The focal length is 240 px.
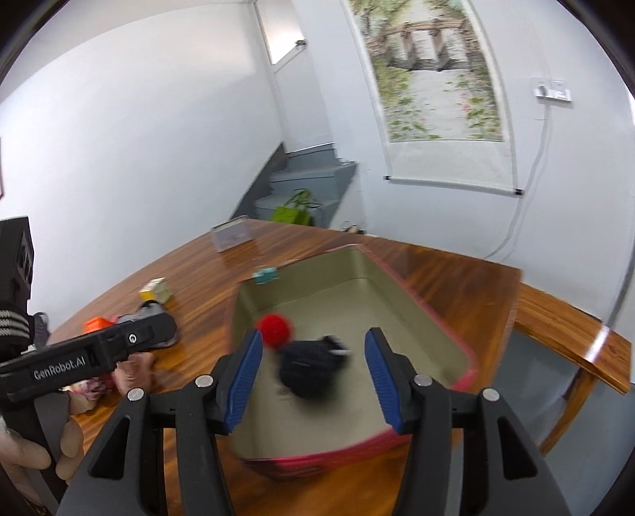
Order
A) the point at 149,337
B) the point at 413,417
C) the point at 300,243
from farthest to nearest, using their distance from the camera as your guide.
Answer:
the point at 300,243 → the point at 149,337 → the point at 413,417

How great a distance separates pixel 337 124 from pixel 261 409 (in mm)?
1682

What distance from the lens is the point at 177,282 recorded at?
21.21 inches

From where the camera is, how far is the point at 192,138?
5.289 ft

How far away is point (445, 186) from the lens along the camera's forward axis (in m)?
1.040

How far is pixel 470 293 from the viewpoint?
10.26 inches

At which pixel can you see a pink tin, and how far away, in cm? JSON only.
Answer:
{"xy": [377, 291], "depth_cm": 31.2}

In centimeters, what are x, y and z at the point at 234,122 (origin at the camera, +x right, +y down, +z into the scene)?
(-67.6, -129.7, 176.4)

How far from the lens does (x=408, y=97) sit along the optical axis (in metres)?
0.917

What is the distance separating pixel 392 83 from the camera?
934 millimetres

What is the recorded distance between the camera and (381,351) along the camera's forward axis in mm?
95

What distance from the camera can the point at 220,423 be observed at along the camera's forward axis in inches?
2.42

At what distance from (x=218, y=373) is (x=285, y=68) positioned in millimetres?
2328

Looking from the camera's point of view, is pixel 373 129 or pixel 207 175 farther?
pixel 207 175

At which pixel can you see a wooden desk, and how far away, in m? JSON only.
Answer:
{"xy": [457, 278], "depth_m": 0.295}

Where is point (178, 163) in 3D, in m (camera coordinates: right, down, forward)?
(-1.077, -0.869, 1.622)

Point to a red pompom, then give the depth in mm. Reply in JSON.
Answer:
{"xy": [274, 328], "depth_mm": 252}

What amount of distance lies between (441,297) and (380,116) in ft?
4.116

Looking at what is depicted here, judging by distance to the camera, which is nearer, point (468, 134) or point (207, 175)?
point (468, 134)

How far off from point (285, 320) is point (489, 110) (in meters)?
1.123
